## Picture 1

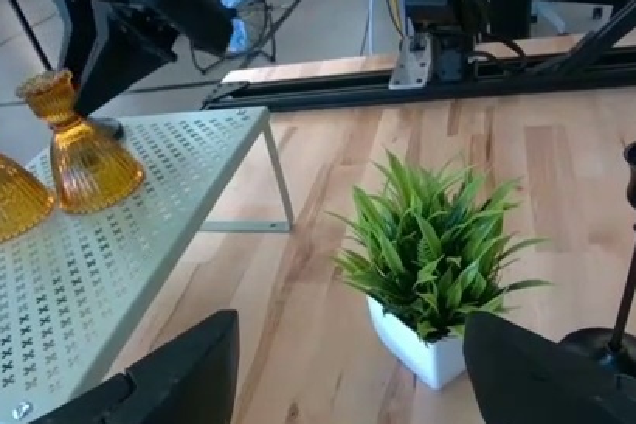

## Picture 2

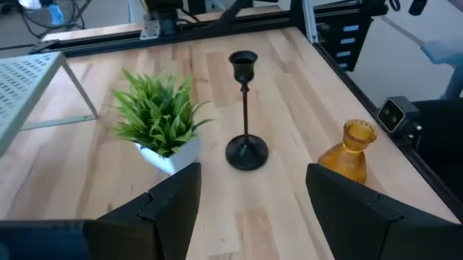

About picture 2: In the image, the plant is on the left.
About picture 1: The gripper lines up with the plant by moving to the right.
